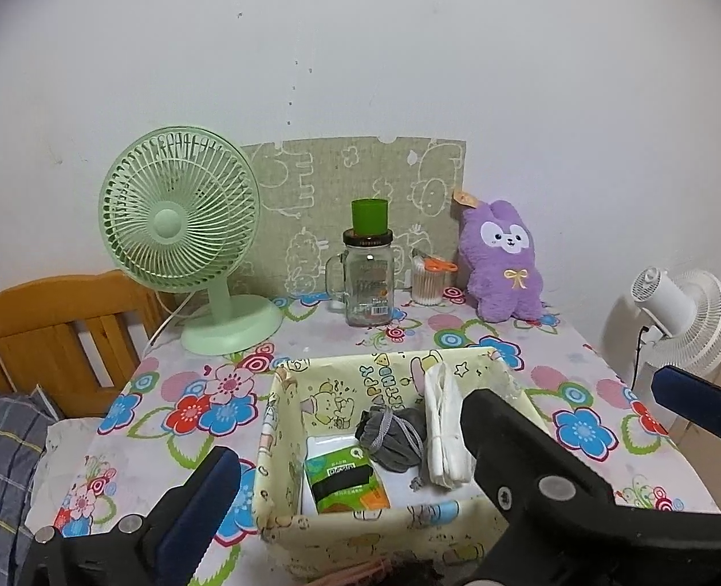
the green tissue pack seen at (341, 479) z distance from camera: 24.9 centimeters
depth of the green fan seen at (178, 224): 36.4 centimeters
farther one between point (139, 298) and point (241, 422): Point (139, 298)
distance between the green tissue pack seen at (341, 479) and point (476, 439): 20.4 centimeters
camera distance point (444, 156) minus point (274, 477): 39.0 centimeters
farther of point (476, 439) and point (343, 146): Point (343, 146)
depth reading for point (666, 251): 68.4 centimeters
